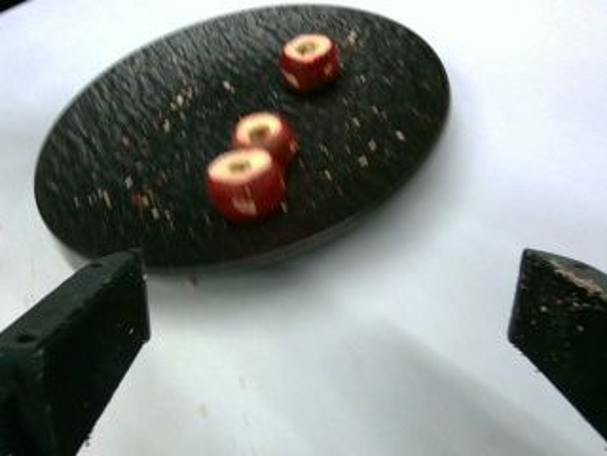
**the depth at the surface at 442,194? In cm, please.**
About 18 cm

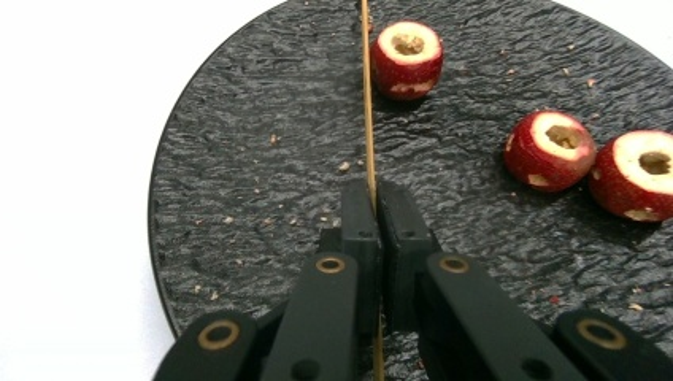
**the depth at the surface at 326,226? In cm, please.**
About 12 cm

